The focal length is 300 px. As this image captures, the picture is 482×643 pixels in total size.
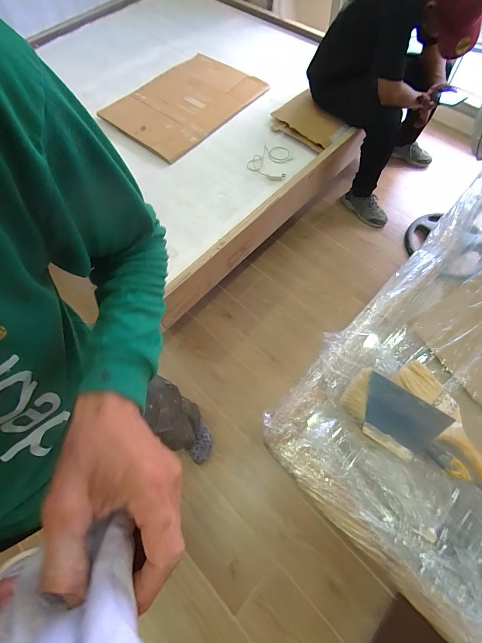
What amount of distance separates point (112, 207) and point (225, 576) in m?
1.325

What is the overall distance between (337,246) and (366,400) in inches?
49.68

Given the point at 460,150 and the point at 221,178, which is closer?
the point at 221,178

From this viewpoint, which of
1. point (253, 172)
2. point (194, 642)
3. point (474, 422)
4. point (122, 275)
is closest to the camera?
point (122, 275)

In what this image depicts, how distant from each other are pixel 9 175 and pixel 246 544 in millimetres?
1362

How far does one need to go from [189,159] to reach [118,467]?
1.474 meters

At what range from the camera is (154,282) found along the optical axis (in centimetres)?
34.7

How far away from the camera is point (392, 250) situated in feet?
5.029

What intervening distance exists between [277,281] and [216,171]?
61.5 centimetres

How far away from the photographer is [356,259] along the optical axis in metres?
1.560

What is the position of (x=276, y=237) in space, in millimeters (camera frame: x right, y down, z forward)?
(202, -480, 1636)

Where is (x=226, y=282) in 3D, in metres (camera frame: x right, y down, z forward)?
(-0.069, -0.214, 1.531)

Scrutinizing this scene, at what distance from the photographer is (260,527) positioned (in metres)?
1.214

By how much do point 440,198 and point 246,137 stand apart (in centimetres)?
114.2

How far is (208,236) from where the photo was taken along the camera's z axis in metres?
1.206

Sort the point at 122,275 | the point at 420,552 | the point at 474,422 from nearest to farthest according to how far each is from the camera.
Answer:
the point at 122,275, the point at 420,552, the point at 474,422

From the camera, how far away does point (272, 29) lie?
172.1cm

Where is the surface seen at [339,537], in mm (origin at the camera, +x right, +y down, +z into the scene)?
(366, 768, 1178)

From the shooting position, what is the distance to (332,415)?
0.555 m

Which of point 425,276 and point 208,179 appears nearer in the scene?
point 425,276

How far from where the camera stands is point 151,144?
140.7 centimetres

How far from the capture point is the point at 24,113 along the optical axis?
158 millimetres

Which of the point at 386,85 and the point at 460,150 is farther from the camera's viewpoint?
the point at 460,150
